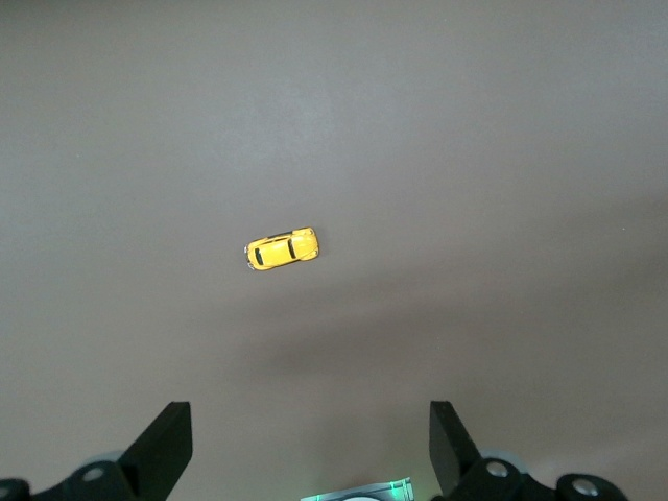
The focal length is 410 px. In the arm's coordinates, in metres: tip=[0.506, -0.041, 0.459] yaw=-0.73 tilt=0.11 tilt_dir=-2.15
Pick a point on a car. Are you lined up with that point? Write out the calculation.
Car: at (281, 248)
Where the gripper would land: (325, 235)
Error right in the picture ≈ -0.064 m
Error up in the picture ≈ -0.014 m
Picture right, in the arm's axes = (cos(yaw), sin(yaw)) = (cos(-0.73), sin(-0.73)) = (0.745, -0.667)
Picture up, in the arm's axes = (-sin(yaw), cos(yaw)) = (0.667, 0.745)
Move = error right × picture right + error up × picture up = -0.064 × (0.745, -0.667) + (-0.014) × (0.667, 0.745) = (-0.057, 0.032) m
New position = tip + move = (0.506, -0.041) + (-0.057, 0.032) = (0.449, -0.009) m
Distance to move = √((-0.057)² + 0.032²) = 0.065 m
Lined up (within 0.02 m)? 0.065 ≥ 0.02, so no
